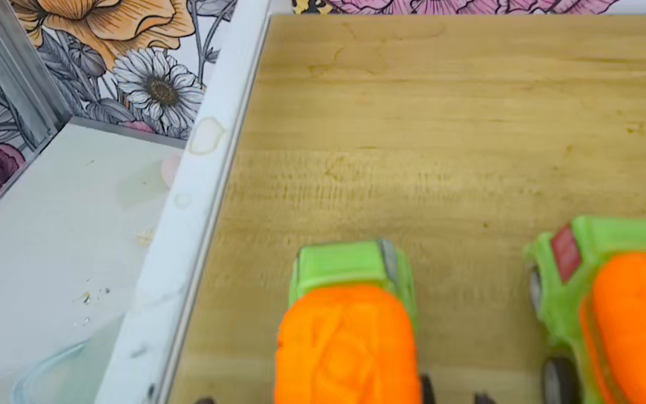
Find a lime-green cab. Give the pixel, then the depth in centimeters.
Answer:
(344, 267), 10.6 centimeters

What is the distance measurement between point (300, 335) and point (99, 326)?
18.77 inches

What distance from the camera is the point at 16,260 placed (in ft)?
1.841

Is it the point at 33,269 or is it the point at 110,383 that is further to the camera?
the point at 33,269

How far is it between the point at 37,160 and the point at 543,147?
65.1cm

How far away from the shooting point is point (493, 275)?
134 millimetres

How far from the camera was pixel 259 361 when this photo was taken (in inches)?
4.99

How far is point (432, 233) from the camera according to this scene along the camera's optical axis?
0.468 feet

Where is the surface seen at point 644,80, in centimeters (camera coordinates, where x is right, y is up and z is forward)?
(11.5, 4.1, 17.1)

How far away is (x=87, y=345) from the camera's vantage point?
19.67 inches

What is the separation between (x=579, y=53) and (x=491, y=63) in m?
0.035

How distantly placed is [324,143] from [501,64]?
7.5cm

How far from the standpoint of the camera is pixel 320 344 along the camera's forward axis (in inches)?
3.54

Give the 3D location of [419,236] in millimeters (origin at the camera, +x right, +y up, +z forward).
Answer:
(28, -9, 142)

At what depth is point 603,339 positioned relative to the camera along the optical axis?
95 mm

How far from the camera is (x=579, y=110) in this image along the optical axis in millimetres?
165

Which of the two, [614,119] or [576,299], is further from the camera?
[614,119]
